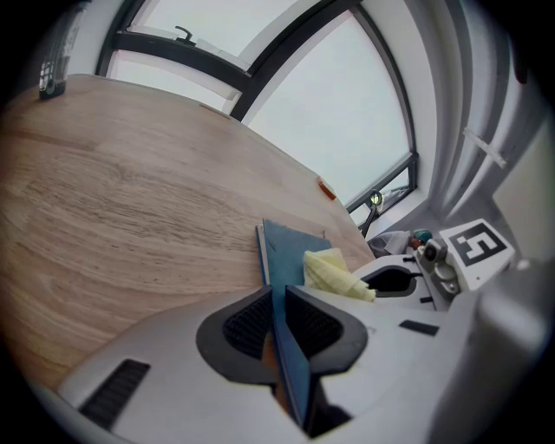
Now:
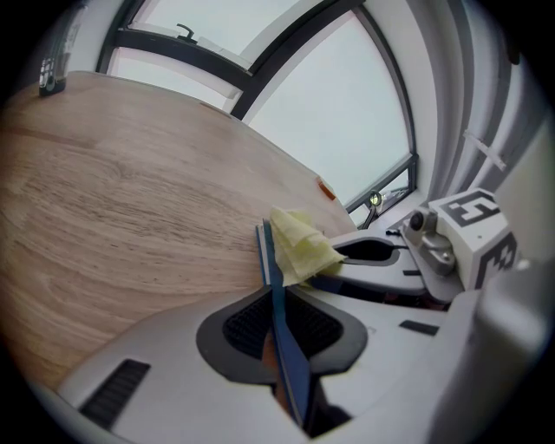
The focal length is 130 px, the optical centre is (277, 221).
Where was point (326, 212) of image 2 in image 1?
[327, 213]
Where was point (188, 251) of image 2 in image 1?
[188, 251]
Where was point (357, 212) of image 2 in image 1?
[358, 211]
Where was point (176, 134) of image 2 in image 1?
[176, 136]
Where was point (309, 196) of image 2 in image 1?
[309, 196]
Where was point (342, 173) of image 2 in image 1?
[343, 173]
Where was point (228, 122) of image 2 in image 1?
[227, 124]
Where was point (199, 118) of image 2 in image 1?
[198, 120]
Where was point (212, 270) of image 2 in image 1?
[212, 270]
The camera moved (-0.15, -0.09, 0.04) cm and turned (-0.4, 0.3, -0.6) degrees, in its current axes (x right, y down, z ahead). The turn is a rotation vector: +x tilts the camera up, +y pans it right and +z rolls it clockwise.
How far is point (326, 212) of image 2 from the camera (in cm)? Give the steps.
In image 1: (327, 213)
Lens distortion: small
Corrected for the turn = (327, 213) rotated by (0.4, -0.3, 0.6) degrees = (326, 213)
Parallax in y = 213 - 212 = 1 px, too small to triangulate
Estimated depth ~ 37.2 cm
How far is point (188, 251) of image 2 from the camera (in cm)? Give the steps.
In image 1: (188, 251)
Lens distortion: too large to triangulate
Estimated depth ~ 9.3 cm
